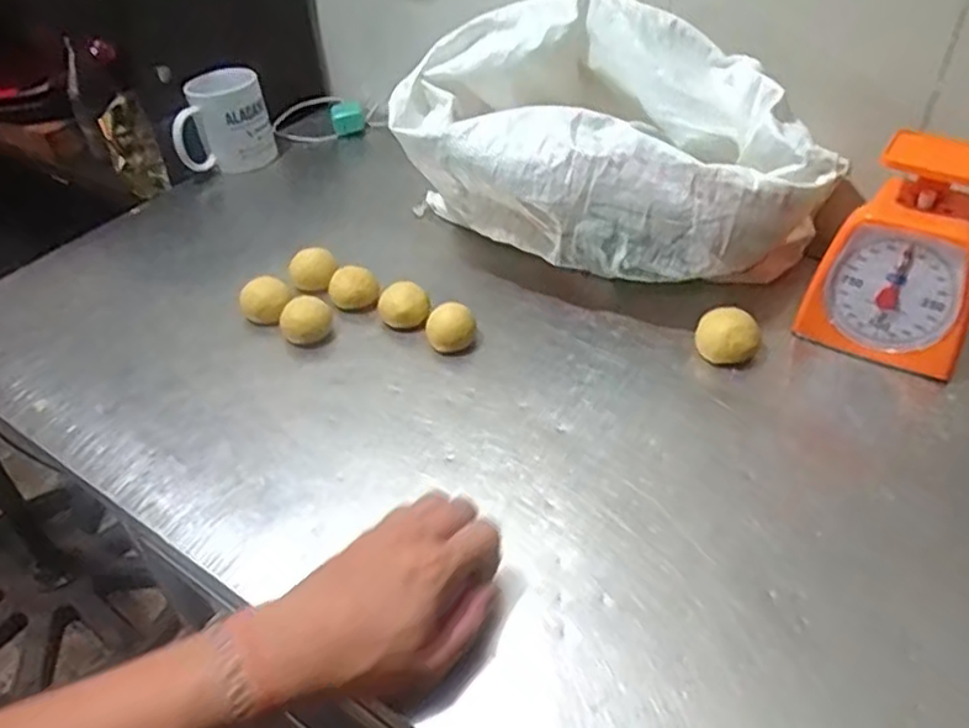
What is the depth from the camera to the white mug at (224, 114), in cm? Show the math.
Edge pixels: (171, 132), (274, 133)
True size across the view ≈ 12.1 cm
Size in pixels = sqrt((274 - 171)^2 + (133 - 132)^2) = 103 px
Focal length ≈ 760 px
Depth = focal length * true size / size in pixels = 760 * 12.1 / 103 = 89.3 cm
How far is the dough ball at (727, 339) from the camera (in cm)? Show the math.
Edge pixels: (694, 335), (761, 335)
True size across the view ≈ 5.6 cm
Size in pixels = 761 - 694 = 67 px
Depth = focal length * true size / size in pixels = 760 * 5.6 / 67 = 63.5 cm
